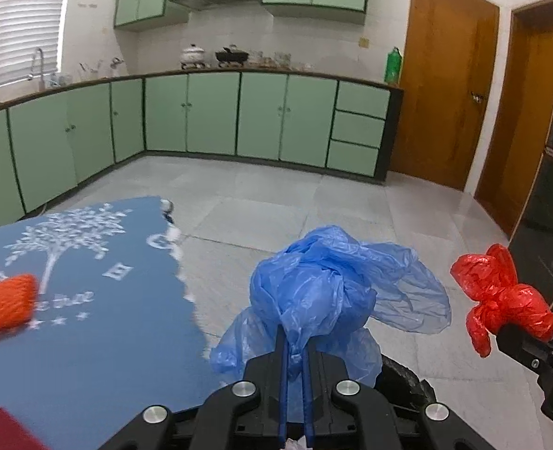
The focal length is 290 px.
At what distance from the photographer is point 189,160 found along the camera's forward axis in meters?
2.29

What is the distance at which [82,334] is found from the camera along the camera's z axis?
0.630 ft

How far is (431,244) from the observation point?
1.39 m

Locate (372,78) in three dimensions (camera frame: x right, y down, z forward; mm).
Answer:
(813, -1308, 2190)

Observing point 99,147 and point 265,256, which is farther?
point 99,147

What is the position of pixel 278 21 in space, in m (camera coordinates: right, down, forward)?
(-0.013, -1.857, 2.135)

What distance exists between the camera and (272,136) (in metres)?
2.14

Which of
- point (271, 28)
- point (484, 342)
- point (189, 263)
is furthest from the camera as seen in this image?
point (271, 28)

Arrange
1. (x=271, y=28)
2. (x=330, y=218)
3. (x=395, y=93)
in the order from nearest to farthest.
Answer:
(x=330, y=218), (x=395, y=93), (x=271, y=28)

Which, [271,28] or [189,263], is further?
[271,28]

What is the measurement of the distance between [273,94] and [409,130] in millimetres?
1261

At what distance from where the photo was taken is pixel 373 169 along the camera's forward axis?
2.05 m

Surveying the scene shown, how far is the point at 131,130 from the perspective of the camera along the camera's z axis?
7.218 feet

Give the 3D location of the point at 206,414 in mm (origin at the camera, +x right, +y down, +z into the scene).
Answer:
(-19, 48, 61)

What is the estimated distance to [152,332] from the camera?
0.681 feet

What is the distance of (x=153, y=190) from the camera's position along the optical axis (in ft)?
5.71

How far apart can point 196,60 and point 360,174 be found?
173.5 cm

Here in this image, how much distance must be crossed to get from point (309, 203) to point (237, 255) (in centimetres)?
65.8

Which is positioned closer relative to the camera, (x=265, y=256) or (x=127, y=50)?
(x=265, y=256)

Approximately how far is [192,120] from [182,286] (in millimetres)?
2266

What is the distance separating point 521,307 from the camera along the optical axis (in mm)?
126

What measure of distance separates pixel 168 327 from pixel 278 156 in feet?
6.84

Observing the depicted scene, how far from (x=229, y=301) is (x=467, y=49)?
109.55 inches
